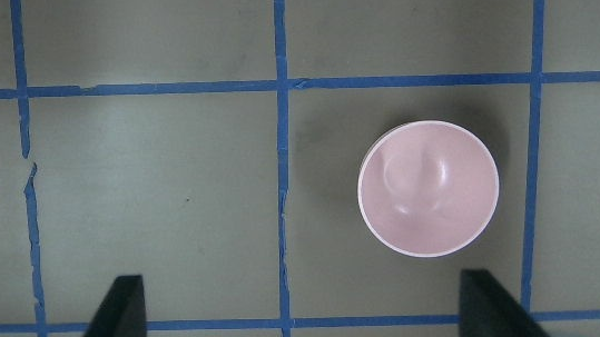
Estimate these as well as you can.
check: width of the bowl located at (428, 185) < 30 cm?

yep

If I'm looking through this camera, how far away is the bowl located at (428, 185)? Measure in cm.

48.8 cm

